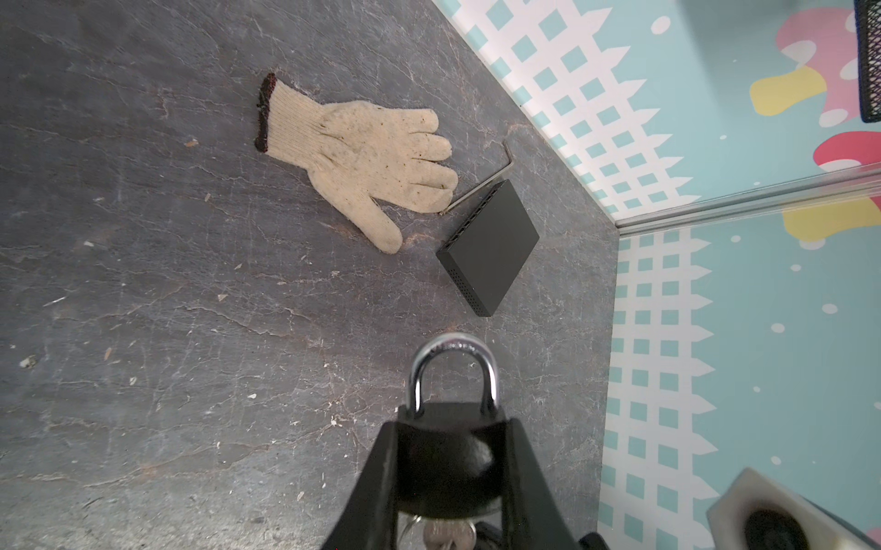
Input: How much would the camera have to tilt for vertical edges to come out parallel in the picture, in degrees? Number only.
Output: 51
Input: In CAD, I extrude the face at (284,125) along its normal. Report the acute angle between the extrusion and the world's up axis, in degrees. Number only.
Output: 5
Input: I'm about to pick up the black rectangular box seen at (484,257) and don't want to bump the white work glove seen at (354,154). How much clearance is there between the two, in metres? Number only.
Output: 0.03
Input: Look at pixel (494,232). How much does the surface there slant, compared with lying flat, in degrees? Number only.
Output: 1
